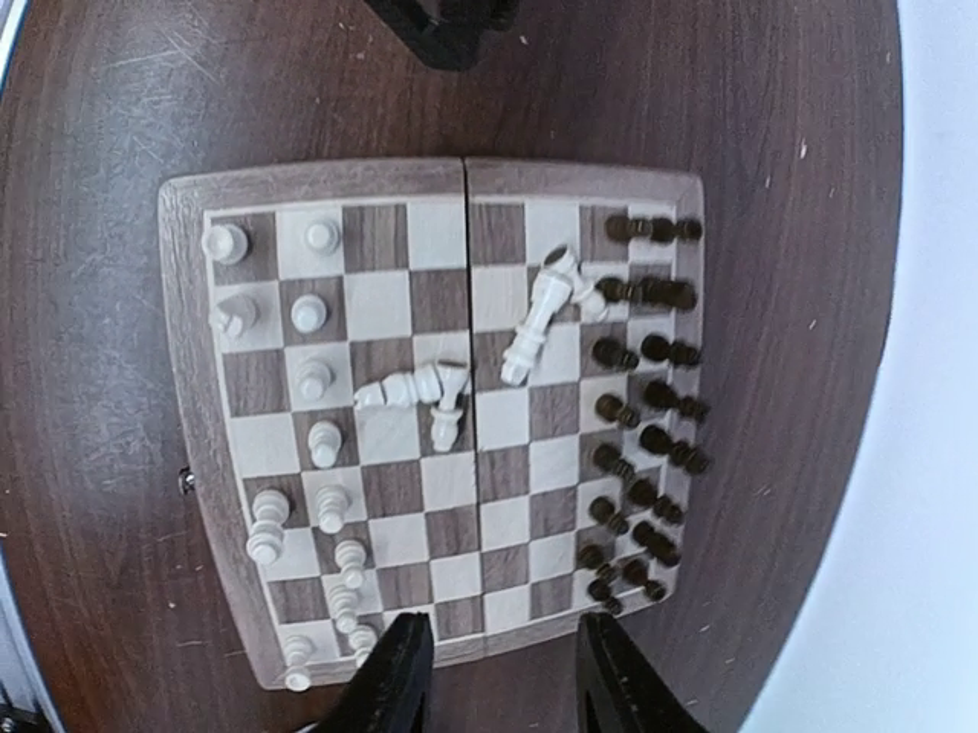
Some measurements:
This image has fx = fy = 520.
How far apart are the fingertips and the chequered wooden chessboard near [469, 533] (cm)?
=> 18.3 cm.
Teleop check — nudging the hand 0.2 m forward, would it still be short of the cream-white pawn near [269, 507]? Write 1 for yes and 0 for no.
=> 0
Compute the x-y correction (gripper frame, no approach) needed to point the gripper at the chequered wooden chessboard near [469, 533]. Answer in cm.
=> Shift 1.7 cm left and 10.6 cm down.
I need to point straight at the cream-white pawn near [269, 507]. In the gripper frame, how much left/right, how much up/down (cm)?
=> Go 10.7 cm left and 6.2 cm down.
